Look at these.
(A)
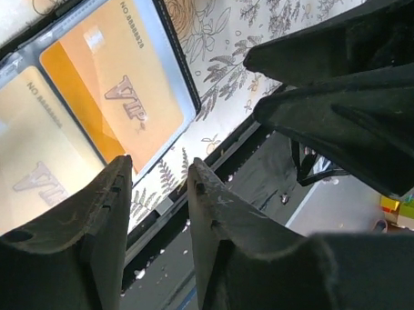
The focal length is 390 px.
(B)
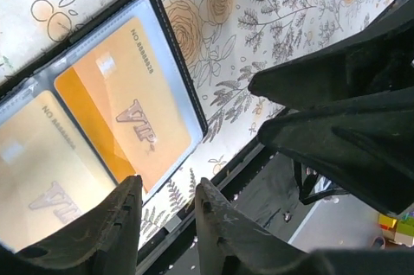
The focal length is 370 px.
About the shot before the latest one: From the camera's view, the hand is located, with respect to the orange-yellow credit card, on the right.
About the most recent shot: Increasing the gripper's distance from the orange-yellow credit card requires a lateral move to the right.
